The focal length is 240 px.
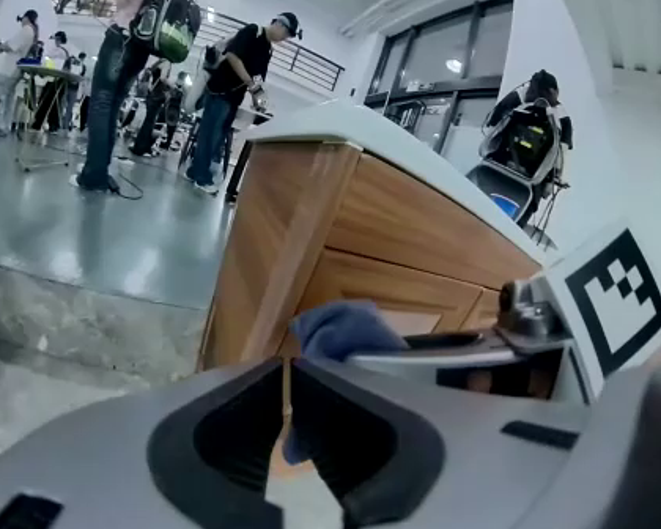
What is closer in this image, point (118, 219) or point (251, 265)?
point (251, 265)

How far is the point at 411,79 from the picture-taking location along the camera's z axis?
366.7 cm

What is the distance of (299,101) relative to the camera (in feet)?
15.846

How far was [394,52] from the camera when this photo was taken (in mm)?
4000

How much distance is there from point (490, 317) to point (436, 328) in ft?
0.513

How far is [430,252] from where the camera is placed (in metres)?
0.227

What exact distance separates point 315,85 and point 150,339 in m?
6.164

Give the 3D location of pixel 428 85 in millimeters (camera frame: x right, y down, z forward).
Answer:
(1765, -2881, 3325)

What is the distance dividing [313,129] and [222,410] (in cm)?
17.6

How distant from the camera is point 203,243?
0.931 metres

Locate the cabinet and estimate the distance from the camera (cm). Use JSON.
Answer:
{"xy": [370, 243], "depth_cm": 18.7}

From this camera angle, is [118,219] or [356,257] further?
[118,219]

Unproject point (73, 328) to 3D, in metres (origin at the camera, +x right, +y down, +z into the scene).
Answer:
(-0.687, 0.199, 0.412)

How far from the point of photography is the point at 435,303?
275 mm

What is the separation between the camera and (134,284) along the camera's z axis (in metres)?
0.517

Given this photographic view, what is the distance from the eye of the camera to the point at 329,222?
160 mm

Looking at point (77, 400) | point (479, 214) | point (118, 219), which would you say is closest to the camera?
point (479, 214)

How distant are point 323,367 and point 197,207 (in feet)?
5.141

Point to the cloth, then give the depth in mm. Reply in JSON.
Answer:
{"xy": [340, 325], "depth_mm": 157}
